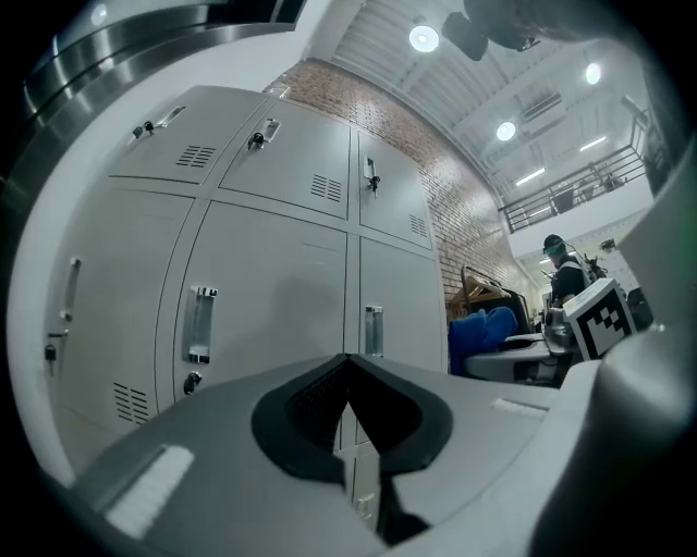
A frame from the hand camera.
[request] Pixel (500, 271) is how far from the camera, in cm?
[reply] 280.9
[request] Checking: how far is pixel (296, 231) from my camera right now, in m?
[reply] 0.281
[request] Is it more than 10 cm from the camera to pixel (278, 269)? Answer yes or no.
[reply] Yes.
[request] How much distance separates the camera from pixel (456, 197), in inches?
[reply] 98.4
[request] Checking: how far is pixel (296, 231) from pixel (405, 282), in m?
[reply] 0.264
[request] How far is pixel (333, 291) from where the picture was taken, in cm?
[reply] 28.5
